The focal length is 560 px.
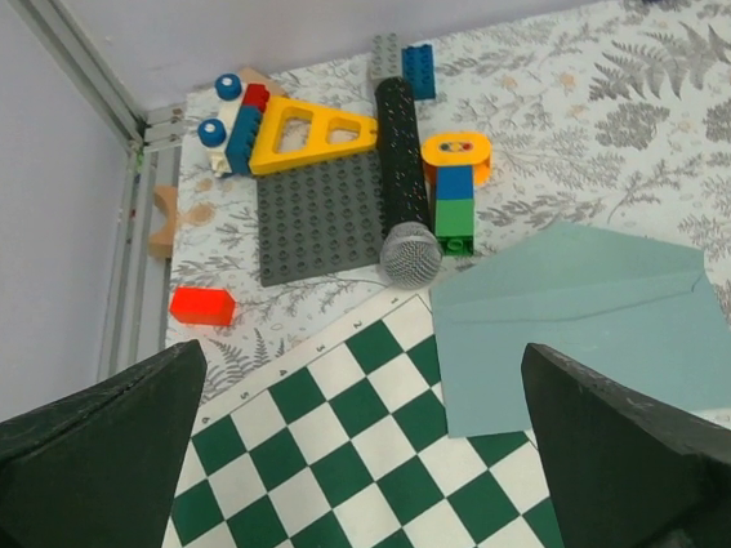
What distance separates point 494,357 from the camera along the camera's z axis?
1.423ft

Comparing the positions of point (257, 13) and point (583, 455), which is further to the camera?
point (257, 13)

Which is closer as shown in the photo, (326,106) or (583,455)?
(583,455)

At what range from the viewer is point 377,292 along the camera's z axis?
19.06 inches

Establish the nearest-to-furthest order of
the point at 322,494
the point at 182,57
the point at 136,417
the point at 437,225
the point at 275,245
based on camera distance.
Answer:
the point at 136,417 → the point at 322,494 → the point at 437,225 → the point at 275,245 → the point at 182,57

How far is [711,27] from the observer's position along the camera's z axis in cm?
57.0

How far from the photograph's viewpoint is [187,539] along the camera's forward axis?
40.8cm

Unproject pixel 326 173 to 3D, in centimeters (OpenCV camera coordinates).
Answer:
(-3.8, -9.9, 55.0)

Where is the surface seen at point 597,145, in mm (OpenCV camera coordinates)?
(218, -121, 522)

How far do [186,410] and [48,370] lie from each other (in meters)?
0.419

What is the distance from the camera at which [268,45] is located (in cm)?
63.2

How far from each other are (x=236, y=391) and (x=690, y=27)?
1.902ft

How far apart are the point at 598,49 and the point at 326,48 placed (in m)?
0.297

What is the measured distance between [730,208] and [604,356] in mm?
179

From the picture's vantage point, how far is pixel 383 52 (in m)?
0.581

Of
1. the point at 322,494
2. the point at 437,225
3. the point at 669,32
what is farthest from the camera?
the point at 669,32

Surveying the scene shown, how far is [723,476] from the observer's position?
2.57 inches

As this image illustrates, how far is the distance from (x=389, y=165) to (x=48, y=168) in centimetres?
32.6

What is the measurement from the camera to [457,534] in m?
0.377

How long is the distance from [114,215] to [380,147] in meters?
0.320

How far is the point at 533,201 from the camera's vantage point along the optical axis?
19.82 inches

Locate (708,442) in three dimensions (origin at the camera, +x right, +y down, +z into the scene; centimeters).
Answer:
(5.0, 2.5, 7.9)

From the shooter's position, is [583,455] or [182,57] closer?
[583,455]
